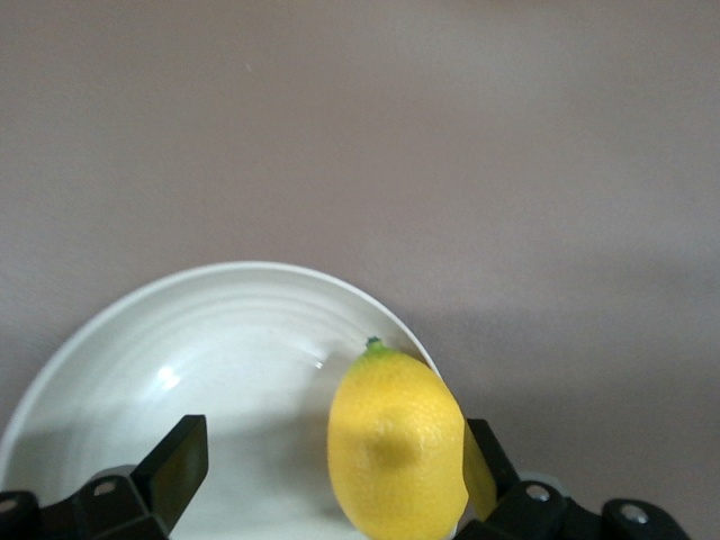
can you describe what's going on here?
a yellow lemon with a greenish tip is at the right side of a pale, shiny round plate. two black gripper fingers reach in from the bottom edge, one on each side, with the right one close up against the lemon. the rest of the view is a plain greyish surface.
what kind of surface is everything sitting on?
it's a plain, smooth-looking surface in a greyish, slightly pinkish brown.
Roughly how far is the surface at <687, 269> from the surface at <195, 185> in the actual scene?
approximately 32.0 cm
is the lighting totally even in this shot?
no, it's a bit dim with soft shadows toward the lower right and a bright glare spot on the left.
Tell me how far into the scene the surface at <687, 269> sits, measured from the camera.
approximately 29.7 cm
